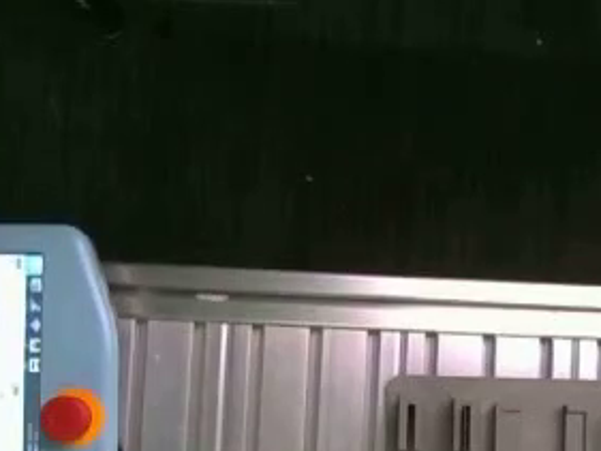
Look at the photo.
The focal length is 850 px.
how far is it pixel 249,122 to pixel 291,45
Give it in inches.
6.0 inches
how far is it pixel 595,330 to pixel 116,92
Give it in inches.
45.3 inches
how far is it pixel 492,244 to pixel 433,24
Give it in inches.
15.6 inches
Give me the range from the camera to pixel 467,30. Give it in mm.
1488 millimeters
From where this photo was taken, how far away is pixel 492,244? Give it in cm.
140.2 centimeters
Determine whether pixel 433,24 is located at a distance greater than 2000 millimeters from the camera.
Nope
